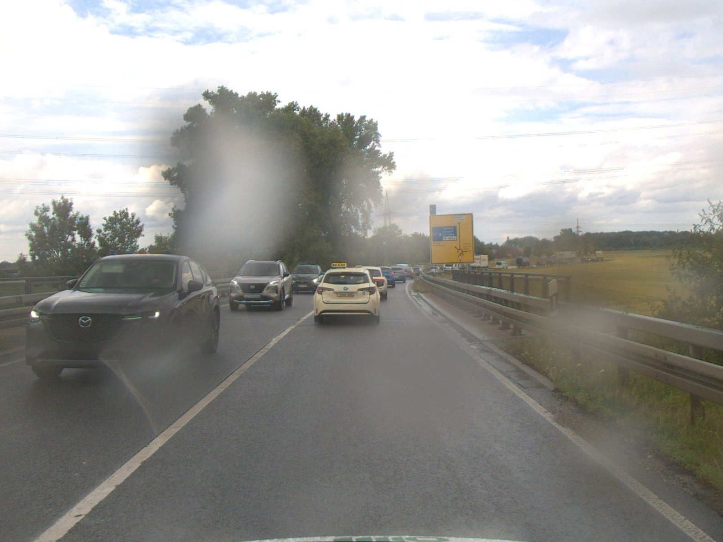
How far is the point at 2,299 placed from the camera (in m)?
13.8

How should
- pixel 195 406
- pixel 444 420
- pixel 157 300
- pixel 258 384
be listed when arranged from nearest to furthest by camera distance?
pixel 444 420, pixel 195 406, pixel 258 384, pixel 157 300

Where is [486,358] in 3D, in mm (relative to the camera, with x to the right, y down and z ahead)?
(2062, 1381, 12092)

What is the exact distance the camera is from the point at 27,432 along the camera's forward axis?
268 inches

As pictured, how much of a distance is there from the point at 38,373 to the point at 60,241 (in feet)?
181

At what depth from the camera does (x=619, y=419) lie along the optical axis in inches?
287

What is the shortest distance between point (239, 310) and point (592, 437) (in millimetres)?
19590

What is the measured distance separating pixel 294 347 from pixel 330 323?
5693 millimetres

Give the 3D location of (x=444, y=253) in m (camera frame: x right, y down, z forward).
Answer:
(7.90, -1.59, 69.11)

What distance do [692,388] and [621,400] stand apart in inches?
39.6

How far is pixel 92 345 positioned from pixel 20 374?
1.42 metres

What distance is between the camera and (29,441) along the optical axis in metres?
6.41

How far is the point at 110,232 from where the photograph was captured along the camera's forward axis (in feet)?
242

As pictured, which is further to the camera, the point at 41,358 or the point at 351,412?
the point at 41,358

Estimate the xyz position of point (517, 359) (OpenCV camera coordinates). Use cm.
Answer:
(261, 142, 1228)

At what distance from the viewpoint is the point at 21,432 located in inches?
269

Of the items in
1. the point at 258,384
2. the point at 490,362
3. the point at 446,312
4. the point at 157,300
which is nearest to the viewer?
the point at 258,384

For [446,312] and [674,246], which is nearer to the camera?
[674,246]

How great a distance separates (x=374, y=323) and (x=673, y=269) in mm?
9278

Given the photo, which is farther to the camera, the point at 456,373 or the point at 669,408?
the point at 456,373

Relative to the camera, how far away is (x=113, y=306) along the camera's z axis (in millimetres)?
10091

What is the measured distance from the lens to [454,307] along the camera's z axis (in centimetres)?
2488

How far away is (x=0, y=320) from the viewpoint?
43.2 feet
